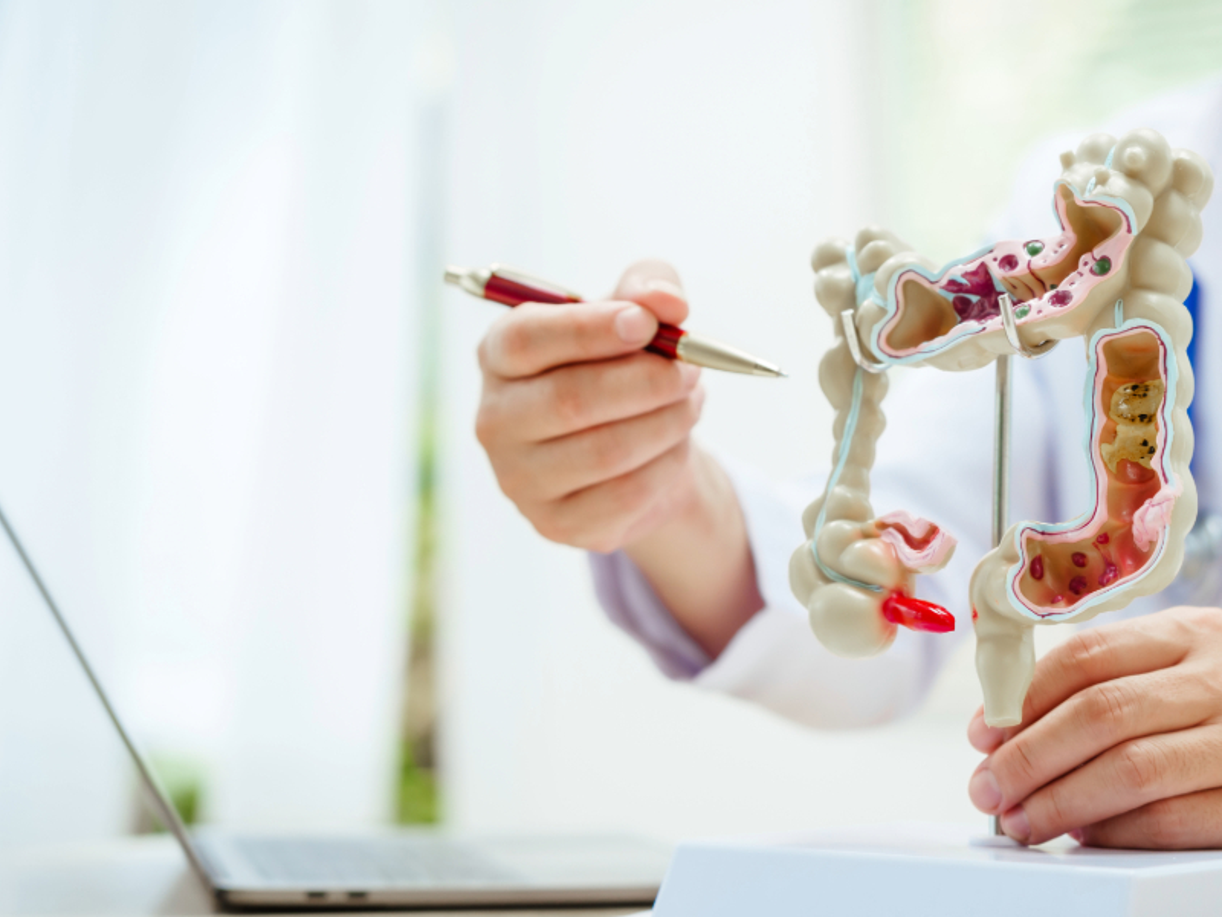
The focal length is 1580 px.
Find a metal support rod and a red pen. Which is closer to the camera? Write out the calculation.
Metal support rod: at (1001, 469), depth ≈ 57.4 cm
Red pen: at (556, 295), depth ≈ 66.7 cm
Comparison: 57.4 < 66.7
Closer: metal support rod
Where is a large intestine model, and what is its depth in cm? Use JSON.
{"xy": [981, 327], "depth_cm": 53.2}
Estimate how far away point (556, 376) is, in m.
0.646
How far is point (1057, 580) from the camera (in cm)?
53.0
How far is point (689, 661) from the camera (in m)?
0.808
